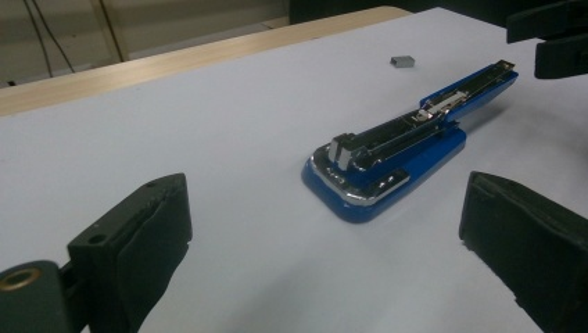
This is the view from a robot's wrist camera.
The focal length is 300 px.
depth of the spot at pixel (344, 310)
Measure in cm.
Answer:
14.3 cm
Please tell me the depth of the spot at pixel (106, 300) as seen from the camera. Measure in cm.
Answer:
6.0 cm
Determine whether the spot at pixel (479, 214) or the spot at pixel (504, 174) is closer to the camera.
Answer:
The spot at pixel (479, 214)
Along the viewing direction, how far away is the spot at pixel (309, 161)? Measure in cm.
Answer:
20.1 cm
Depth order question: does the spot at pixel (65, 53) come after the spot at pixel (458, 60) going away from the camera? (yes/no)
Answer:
Yes
